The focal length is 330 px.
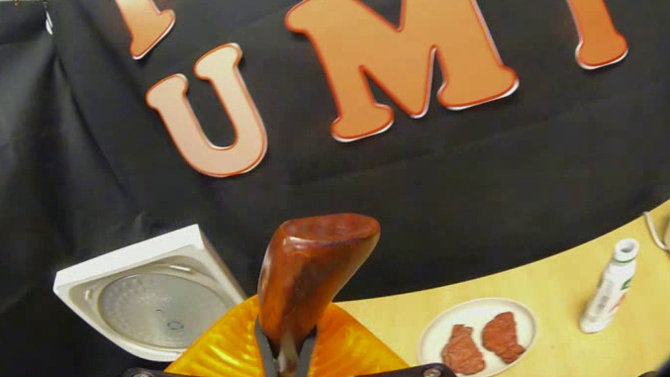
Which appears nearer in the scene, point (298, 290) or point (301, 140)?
point (298, 290)

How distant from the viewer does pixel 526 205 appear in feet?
1.93

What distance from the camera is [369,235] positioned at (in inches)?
3.25

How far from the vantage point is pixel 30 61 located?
1.772 ft

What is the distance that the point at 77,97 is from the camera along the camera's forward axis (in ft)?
2.30

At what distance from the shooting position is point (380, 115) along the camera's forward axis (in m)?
0.56

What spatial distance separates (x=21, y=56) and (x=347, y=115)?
1.00 meters

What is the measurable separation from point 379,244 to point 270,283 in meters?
0.64

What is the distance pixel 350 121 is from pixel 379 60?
139 mm

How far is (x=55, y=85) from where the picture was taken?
63.6cm

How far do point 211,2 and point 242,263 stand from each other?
0.78 meters

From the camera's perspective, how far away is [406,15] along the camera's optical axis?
1.531ft

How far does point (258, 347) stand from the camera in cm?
9.1

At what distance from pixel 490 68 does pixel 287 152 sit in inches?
17.53

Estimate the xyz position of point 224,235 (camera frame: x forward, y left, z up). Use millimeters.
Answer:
(830, 300, -155)

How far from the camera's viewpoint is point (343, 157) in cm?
62.5

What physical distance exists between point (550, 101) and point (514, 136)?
112 mm

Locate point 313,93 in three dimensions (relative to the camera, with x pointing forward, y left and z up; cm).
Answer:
(57.3, 3.8, 20.3)

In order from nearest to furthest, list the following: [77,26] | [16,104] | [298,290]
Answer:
[298,290] < [16,104] < [77,26]

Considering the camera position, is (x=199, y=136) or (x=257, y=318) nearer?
(x=257, y=318)

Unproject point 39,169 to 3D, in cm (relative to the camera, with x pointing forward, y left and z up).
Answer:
(55.7, 76.4, 2.6)

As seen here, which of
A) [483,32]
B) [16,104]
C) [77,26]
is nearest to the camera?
[483,32]

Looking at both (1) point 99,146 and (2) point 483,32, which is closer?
(2) point 483,32
